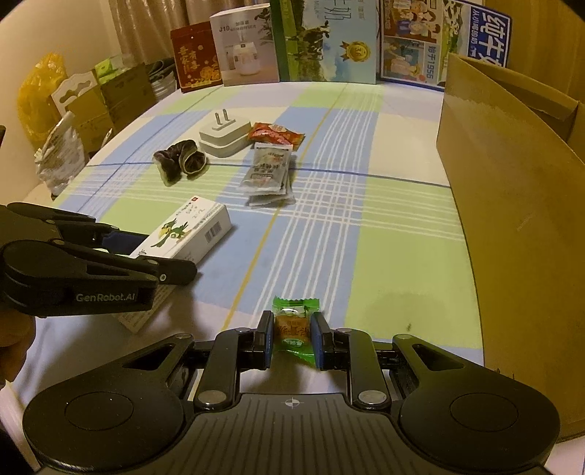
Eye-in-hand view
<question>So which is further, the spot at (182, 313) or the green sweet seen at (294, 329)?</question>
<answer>That would be the spot at (182, 313).</answer>
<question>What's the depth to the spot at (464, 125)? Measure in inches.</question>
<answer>Depth: 7.6 in.</answer>
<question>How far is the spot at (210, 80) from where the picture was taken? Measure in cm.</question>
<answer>The camera is 53.6 cm from the spot at (210, 80).</answer>
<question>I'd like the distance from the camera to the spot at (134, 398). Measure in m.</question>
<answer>0.050 m from the camera.</answer>
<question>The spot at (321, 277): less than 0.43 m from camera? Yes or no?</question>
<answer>Yes</answer>
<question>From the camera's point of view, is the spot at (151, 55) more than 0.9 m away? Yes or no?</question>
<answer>Yes</answer>
